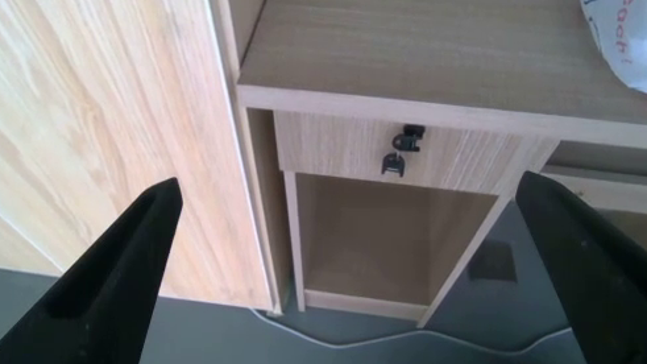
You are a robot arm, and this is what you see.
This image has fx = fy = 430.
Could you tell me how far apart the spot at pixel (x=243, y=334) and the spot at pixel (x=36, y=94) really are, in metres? Around 0.713 metres, point to point.
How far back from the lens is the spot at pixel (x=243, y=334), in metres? Looks like 1.021 metres.
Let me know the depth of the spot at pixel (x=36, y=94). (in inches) Around 19.1 inches.
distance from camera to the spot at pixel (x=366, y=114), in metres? The camera is 0.437 metres from the spot at pixel (x=366, y=114).
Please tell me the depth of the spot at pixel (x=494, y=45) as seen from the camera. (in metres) The depth is 0.475 metres.
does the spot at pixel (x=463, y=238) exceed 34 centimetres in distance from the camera Yes
